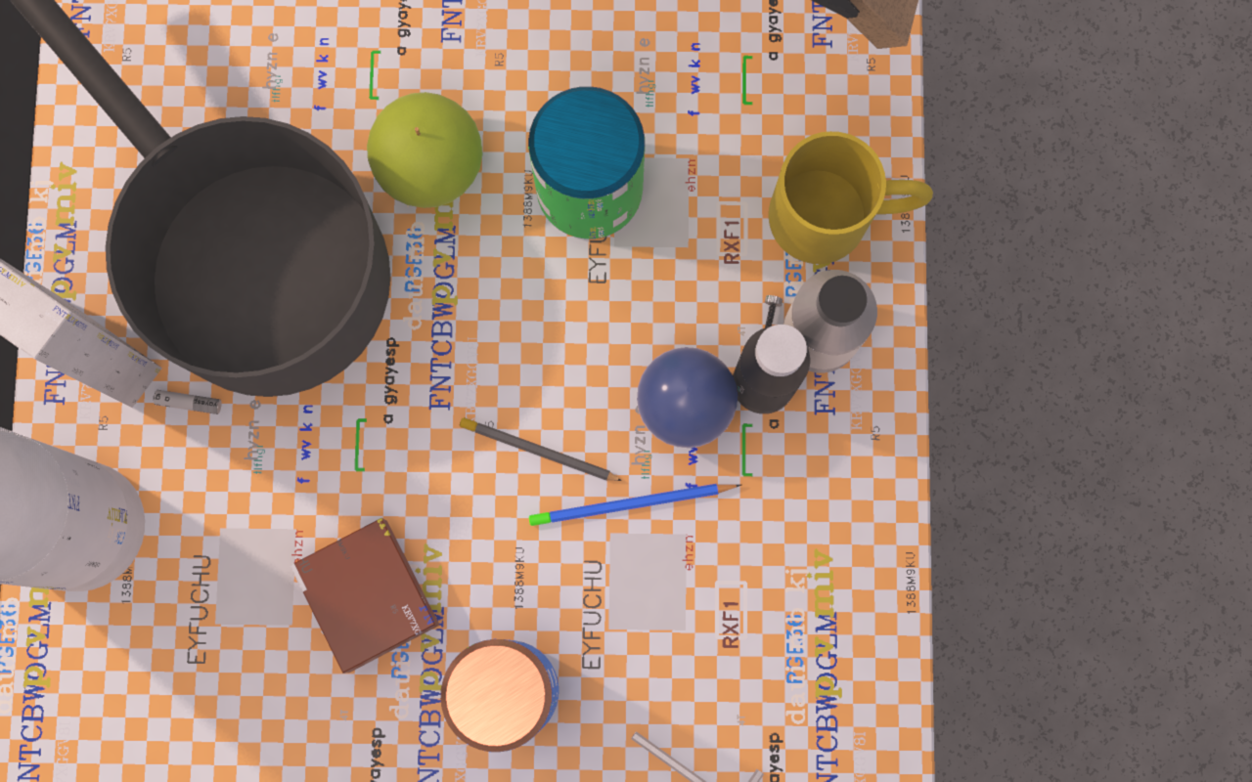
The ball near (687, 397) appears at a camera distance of 104.8 cm.
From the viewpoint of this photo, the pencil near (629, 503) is 109.7 cm away.
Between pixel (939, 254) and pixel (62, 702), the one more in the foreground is pixel (62, 702).
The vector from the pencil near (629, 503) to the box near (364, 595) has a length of 18.5 cm.
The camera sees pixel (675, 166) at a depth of 114.1 cm.
